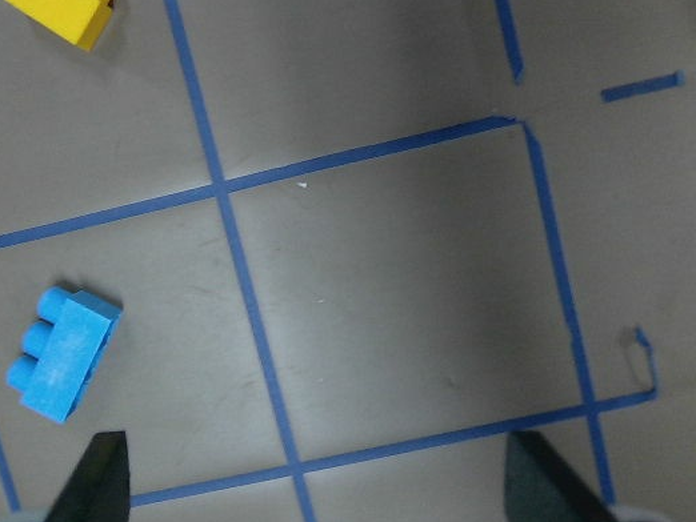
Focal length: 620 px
Q: Is the blue block at 63,345 less than 8 in away from the gripper tips or not?
A: no
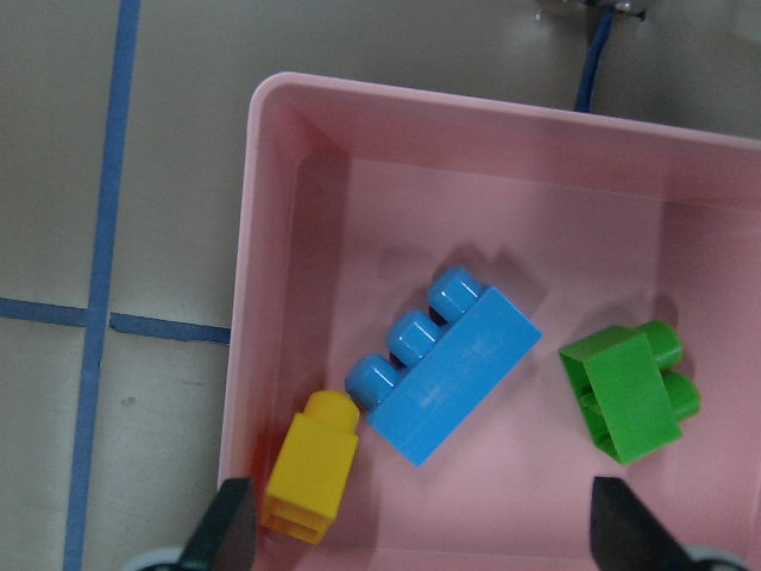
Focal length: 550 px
Q: Is the blue block at 456,359 less than 9 in away from the gripper tips or not?
A: yes
